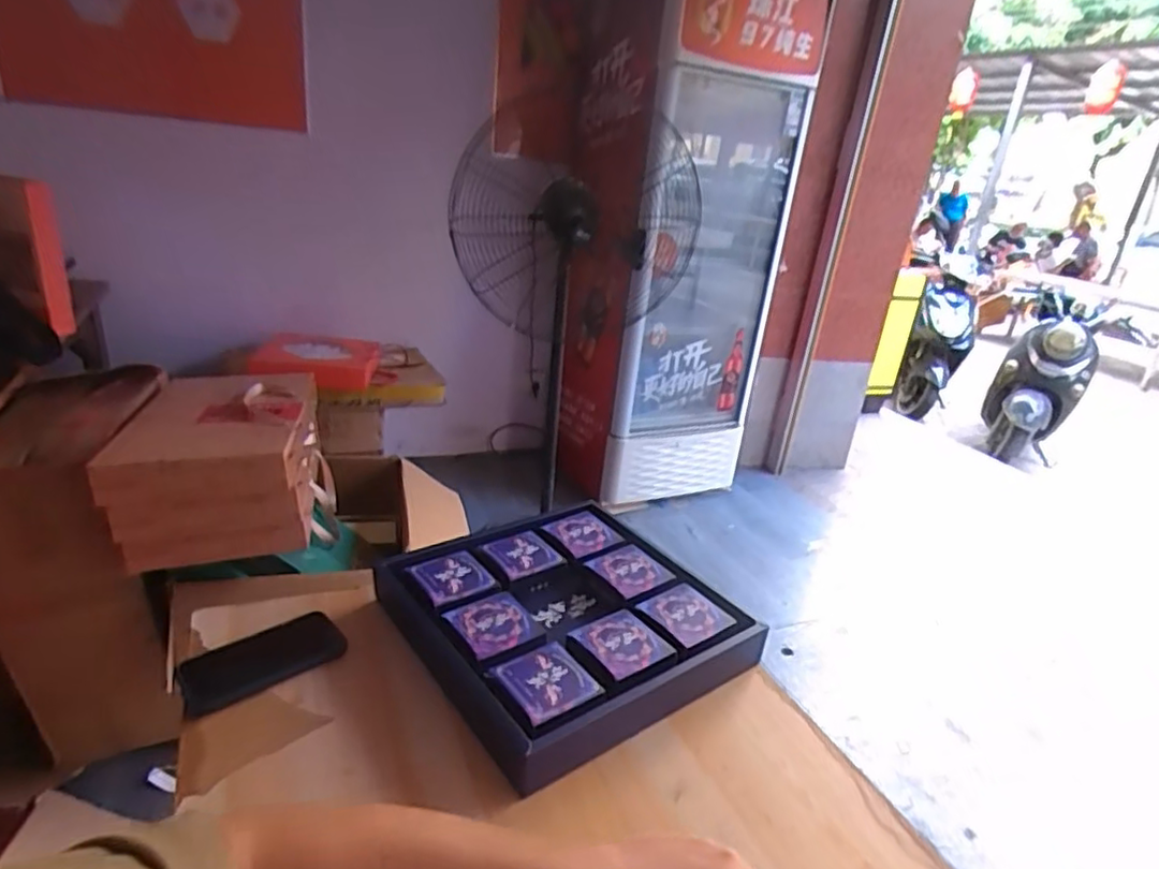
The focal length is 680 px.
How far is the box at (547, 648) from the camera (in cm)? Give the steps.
Edges: (501, 772), (763, 622)
Actual size parallel to the image plane: about 36.8 cm
Apparent size = sqrt((763 - 501)^2 + (772 - 622)^2) = 302 px
Depth = focal length * actual size / apparent size = 680 * 36.8 / 302 = 82.9 cm
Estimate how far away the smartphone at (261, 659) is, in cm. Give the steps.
Edges: (179, 695), (337, 628)
Actual size parallel to the image plane: about 18.4 cm
Apparent size = sqrt((337 - 179)^2 + (695 - 628)^2) = 172 px
Depth = focal length * actual size / apparent size = 680 * 18.4 / 172 = 72.7 cm
